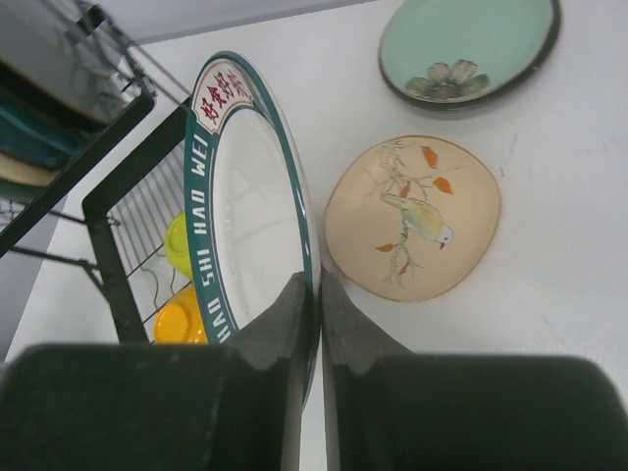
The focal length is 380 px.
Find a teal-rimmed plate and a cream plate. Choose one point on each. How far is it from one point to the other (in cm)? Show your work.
Teal-rimmed plate: at (452, 54), depth: about 49.6 cm
Cream plate: at (415, 206), depth: about 46.0 cm
Difference in the image plane: about 21.0 cm
Depth difference = 49.6 - 46.0 = 3.6 cm
Distance = sqrt(difference in the image plane^2 + depth difference^2) = sqrt(21.0^2 + 3.6^2) = 21.3 cm
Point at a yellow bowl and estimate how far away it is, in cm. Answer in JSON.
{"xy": [178, 252], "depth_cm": 51.5}
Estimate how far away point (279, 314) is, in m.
0.101
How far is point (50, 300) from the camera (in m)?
0.718
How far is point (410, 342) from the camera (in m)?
0.424
